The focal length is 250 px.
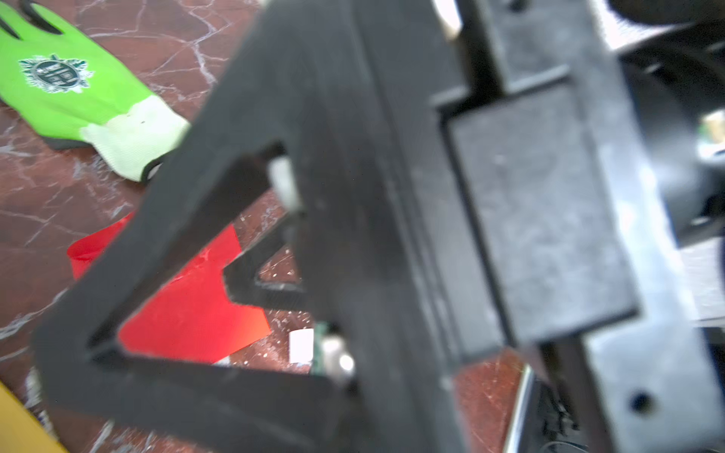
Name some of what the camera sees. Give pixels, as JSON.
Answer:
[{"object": "glue stick", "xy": [283, 181]}]

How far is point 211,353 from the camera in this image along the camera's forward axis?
0.651ft

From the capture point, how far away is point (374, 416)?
0.119ft

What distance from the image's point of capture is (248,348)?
0.688ft

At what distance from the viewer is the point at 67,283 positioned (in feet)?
0.608

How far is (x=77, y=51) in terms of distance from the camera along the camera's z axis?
0.806 feet

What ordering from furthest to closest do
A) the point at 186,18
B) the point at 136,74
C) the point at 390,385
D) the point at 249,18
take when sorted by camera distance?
the point at 249,18 → the point at 186,18 → the point at 136,74 → the point at 390,385

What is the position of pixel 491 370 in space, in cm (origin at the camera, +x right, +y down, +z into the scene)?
(14.9, 15.5, 28.9)

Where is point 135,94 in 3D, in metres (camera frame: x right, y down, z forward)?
(-0.224, -0.122, 0.253)

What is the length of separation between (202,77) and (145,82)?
58mm

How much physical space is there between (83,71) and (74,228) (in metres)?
0.149

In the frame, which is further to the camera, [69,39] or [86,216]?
[69,39]

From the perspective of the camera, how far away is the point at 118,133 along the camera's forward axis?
0.234m

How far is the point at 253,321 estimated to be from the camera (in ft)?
0.715

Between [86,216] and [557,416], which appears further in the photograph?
[557,416]

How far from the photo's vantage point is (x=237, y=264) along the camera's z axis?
114 millimetres

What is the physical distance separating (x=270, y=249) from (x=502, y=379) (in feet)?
1.016

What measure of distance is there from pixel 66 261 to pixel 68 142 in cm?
10.0
